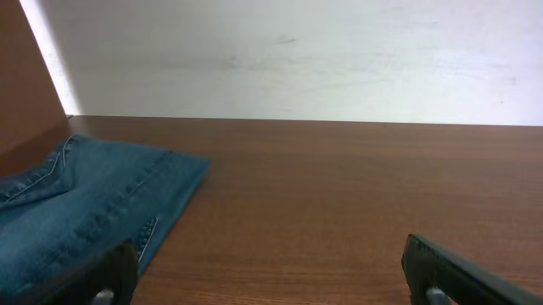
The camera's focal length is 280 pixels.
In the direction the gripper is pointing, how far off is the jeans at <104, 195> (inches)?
7.7
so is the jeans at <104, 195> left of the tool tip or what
Yes
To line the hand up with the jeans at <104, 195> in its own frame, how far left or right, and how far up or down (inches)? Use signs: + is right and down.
[-7.8, 4.5]
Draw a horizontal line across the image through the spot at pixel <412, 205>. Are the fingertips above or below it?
Below
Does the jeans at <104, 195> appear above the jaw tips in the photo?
Yes
